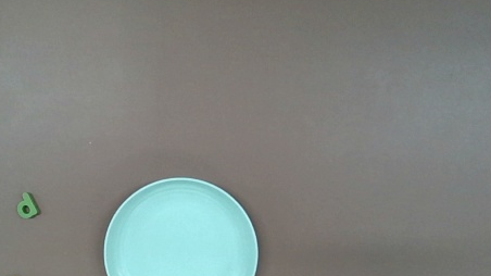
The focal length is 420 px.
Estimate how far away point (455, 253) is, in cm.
55.2
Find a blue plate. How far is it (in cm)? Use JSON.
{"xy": [180, 240], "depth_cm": 56.0}
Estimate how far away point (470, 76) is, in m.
0.529
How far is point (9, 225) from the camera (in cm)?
57.2
